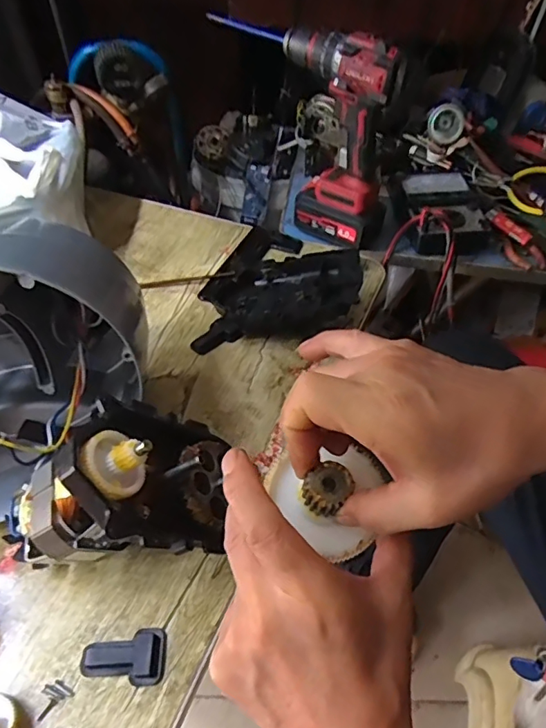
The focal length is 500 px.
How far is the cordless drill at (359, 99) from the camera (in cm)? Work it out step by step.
Edge pixels: (305, 30), (307, 234)
Physical span: about 27.7 cm
Apparent span = sqrt((307 - 305)^2 + (234 - 30)^2) = 204 px
Distance = focal length * physical span / apparent span = 500 * 27.7 / 204 = 67.9 cm
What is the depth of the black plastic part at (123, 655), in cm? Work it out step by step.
Edge pixels: (81, 658), (166, 657)
Physical span: about 6.3 cm
Apparent span = sqrt((166 - 81)^2 + (658 - 657)^2) = 85 px
Distance = focal length * physical span / apparent span = 500 * 6.3 / 85 = 37.1 cm
